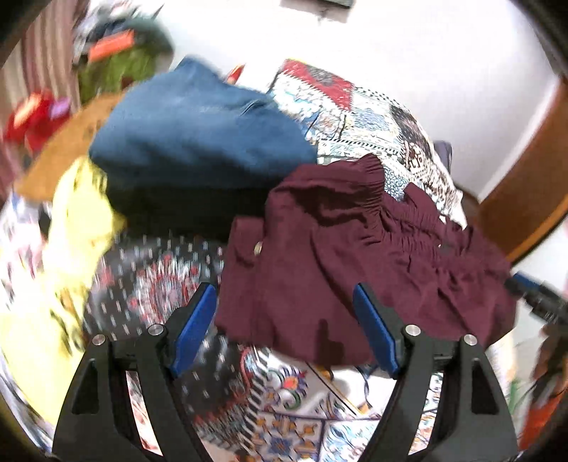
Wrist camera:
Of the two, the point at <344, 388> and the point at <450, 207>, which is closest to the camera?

the point at <344, 388>

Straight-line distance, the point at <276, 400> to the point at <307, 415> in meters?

0.033 m

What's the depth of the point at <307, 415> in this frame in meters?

0.142 m

